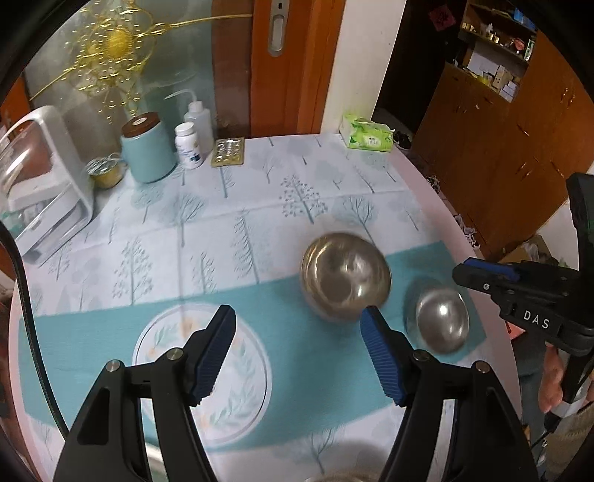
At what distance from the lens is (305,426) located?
232 millimetres

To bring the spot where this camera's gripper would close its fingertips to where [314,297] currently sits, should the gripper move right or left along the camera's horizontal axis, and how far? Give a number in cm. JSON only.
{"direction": "right", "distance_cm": 2.2}

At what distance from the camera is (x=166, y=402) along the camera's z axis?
0.049 metres

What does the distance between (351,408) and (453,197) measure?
192.9 centimetres

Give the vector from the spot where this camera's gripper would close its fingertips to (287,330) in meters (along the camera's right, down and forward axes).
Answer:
(-0.010, 0.073, 0.169)

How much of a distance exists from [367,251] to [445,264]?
218 millimetres

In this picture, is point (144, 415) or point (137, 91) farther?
point (137, 91)

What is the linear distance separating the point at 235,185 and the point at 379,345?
41.6 centimetres

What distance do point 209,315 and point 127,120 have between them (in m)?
0.525

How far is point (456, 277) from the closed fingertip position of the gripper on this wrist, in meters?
0.141

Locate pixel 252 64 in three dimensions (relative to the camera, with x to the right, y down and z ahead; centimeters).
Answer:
(-9.8, -42.2, 38.1)

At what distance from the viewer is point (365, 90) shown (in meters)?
0.481

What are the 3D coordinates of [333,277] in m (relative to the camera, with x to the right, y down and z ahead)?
(0.052, 0.036, 0.305)

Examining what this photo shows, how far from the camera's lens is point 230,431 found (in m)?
0.217

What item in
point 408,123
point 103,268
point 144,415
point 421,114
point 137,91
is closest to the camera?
point 144,415

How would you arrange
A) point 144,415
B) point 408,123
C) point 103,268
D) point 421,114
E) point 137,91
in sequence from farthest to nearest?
point 408,123 > point 421,114 > point 137,91 > point 103,268 > point 144,415

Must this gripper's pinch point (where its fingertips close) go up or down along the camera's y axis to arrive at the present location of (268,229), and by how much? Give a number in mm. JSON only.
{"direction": "up", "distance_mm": 72}

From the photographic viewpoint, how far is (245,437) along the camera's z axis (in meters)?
0.215

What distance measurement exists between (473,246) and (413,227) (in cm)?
146.7

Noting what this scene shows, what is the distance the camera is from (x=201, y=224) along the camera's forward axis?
1.229 feet

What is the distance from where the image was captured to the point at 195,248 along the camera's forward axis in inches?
13.76

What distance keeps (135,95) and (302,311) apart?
594 millimetres

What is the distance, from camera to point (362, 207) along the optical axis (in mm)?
434

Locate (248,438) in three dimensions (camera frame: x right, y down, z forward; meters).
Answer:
(-0.060, 0.239, 0.215)

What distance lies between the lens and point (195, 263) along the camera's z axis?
33.5 centimetres

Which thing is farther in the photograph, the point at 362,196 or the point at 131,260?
the point at 362,196

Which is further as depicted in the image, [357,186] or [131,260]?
[357,186]
